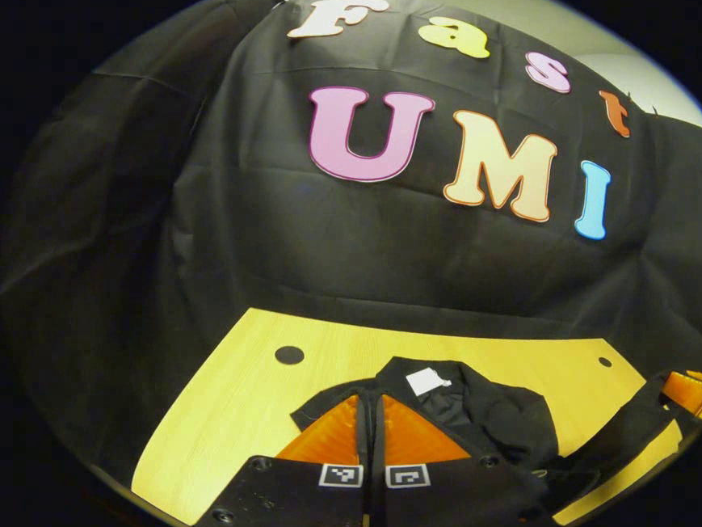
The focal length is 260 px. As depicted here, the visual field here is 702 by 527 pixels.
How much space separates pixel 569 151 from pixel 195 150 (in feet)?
3.54

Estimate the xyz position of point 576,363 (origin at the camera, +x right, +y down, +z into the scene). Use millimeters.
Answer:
(535, 267, 387)

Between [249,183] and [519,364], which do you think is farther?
[249,183]

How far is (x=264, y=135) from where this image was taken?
1.867ft

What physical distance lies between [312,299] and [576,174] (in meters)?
0.90

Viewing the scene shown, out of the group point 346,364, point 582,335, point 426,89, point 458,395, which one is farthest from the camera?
point 582,335

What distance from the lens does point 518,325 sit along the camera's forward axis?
688 mm

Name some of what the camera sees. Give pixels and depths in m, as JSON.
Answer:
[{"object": "yellow wooden table", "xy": [237, 402], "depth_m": 0.286}, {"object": "white neck label", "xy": [428, 380], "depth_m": 0.350}]

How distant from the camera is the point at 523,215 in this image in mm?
553

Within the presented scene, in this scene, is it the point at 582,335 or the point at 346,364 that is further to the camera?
the point at 582,335

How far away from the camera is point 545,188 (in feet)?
1.71

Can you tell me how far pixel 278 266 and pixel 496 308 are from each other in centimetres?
65.5

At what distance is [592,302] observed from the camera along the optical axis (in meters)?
0.54

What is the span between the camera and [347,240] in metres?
0.63

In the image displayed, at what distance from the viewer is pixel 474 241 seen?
597 millimetres

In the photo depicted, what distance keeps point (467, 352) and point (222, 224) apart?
0.72m

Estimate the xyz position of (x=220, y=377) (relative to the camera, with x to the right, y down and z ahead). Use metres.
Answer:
(-0.210, 0.198, 0.326)

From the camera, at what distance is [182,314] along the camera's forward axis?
65.2 cm
